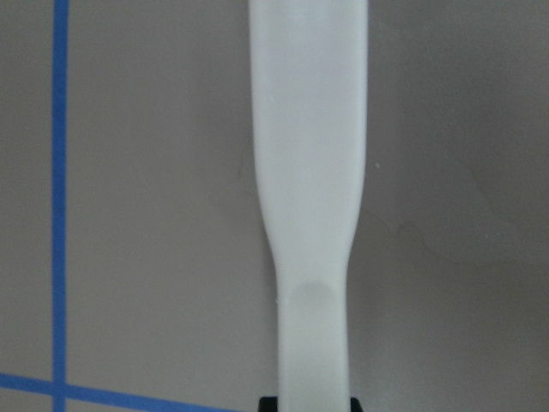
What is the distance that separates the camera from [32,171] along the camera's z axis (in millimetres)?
255

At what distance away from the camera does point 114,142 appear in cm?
24.6

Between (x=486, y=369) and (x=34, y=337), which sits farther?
(x=34, y=337)

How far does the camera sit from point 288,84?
0.515ft

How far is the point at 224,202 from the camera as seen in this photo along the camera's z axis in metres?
0.24

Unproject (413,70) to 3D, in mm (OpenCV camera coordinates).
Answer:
(75, -73, 216)

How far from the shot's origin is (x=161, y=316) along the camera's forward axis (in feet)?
0.82

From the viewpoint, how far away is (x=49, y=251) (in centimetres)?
25.8

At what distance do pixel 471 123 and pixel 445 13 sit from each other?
6.0cm

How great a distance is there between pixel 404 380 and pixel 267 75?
0.619ft

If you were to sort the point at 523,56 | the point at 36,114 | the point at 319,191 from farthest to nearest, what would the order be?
1. the point at 36,114
2. the point at 523,56
3. the point at 319,191

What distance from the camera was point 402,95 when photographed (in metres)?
0.22

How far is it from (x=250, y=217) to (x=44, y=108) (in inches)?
5.83

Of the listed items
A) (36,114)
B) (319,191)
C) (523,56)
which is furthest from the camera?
(36,114)

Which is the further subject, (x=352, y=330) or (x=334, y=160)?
(x=352, y=330)

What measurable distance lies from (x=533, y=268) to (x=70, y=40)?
0.30m

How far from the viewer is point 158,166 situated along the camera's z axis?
0.797ft

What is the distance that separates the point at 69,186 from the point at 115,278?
0.214 feet

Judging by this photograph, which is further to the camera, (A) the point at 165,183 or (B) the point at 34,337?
(B) the point at 34,337

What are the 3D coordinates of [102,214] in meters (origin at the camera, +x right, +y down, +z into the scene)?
(-0.109, 0.006, 0.251)

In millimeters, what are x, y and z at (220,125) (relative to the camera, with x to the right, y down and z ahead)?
(-32, -47, 235)

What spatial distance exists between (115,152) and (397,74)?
0.568 ft

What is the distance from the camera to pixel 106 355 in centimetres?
25.9
